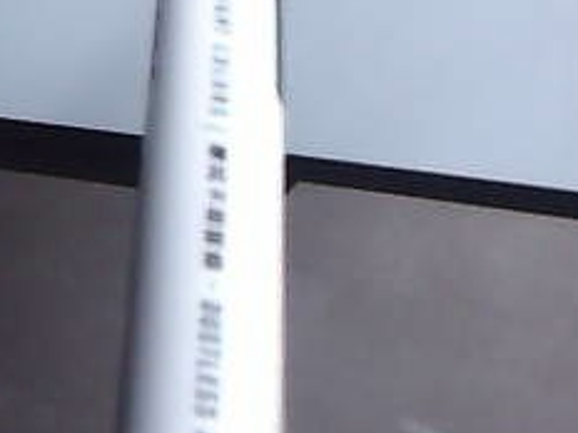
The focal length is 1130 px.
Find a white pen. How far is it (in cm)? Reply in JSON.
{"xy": [203, 367], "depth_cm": 9.8}
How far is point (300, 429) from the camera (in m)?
1.29
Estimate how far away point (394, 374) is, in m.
1.35
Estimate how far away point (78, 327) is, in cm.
144.4
